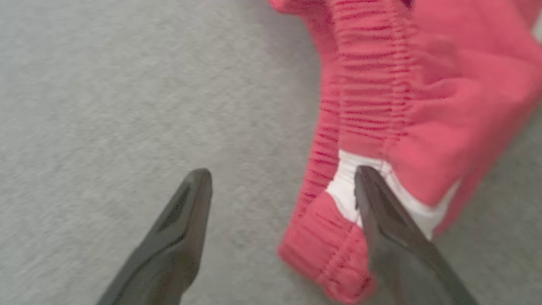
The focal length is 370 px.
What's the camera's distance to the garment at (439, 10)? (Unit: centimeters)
12.1 cm
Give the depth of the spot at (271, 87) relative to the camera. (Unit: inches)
6.1 in
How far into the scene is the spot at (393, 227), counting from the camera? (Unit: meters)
0.081 m
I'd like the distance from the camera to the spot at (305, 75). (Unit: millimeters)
154 mm
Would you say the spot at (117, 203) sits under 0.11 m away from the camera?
no
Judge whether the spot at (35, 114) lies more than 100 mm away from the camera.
yes
